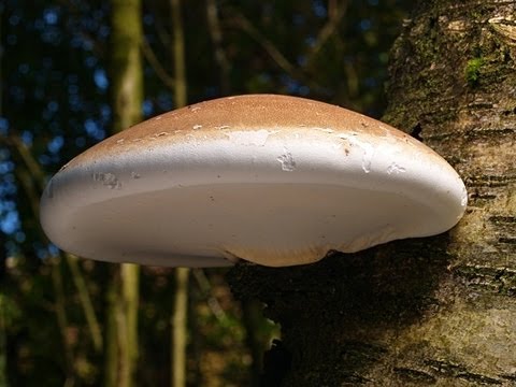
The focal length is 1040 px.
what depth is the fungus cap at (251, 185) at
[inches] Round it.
15 inches from the camera.
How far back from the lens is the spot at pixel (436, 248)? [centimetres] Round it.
The depth is 45 centimetres.
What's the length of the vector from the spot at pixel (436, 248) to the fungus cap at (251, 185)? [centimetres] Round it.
Around 11 centimetres.
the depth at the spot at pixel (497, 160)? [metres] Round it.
0.46 metres.
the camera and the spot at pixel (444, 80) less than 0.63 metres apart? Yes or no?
yes
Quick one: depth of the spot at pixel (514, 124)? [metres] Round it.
The depth is 0.46 metres.
